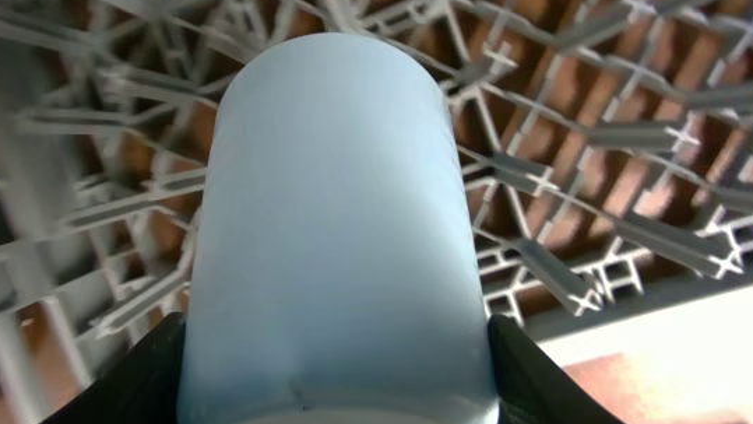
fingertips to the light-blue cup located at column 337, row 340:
0.031 m
